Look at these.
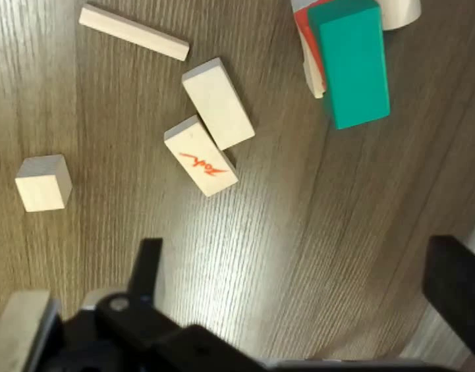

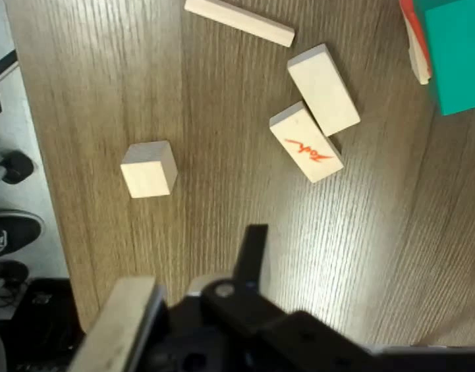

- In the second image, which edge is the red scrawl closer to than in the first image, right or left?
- Right.
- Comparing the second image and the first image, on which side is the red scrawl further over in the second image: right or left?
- Right.
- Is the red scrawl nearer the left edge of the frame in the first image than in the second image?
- Yes.
